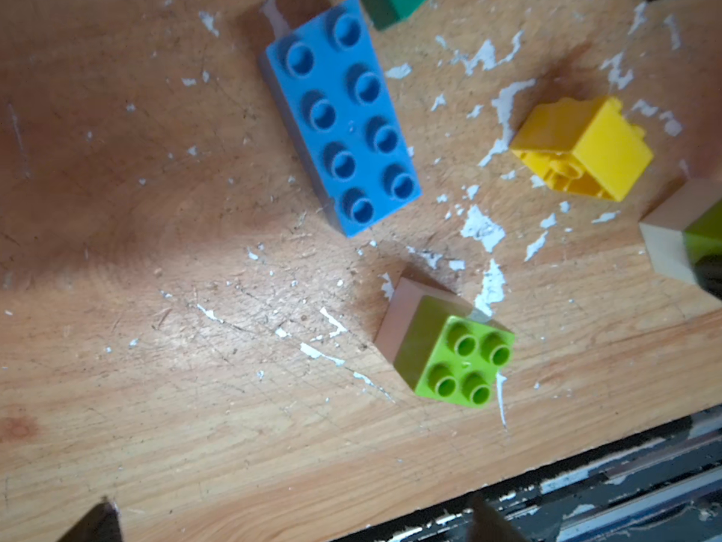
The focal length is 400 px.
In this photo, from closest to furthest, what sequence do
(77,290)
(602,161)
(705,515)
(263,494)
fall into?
(77,290), (602,161), (263,494), (705,515)

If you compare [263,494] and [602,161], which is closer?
[602,161]

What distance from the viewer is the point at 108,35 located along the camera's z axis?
0.12 m

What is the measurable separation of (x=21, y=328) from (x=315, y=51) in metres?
0.14

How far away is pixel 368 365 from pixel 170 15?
150 millimetres

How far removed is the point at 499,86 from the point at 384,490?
18.8cm

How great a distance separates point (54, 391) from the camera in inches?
5.50

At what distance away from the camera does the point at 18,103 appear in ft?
0.37

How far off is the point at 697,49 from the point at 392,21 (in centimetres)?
14.6

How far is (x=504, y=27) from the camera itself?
0.17 meters

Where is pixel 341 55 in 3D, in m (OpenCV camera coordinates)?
(-0.007, -0.062, 0.130)

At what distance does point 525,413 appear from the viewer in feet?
0.78

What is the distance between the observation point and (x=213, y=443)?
172 mm

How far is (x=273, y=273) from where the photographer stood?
0.16m

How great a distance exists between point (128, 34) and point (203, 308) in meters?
0.09

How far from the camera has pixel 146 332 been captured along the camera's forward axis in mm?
147

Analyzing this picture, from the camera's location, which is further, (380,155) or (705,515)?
(705,515)

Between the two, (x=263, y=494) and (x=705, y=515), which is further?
(x=705, y=515)

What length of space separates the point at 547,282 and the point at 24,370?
0.762 ft

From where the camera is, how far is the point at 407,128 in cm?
16.6

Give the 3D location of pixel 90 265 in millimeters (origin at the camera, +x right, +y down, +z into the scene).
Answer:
(-99, -2, 133)

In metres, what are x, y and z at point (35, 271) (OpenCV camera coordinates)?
(-0.116, 0.000, 0.126)

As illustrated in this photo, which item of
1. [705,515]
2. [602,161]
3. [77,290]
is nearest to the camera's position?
[77,290]
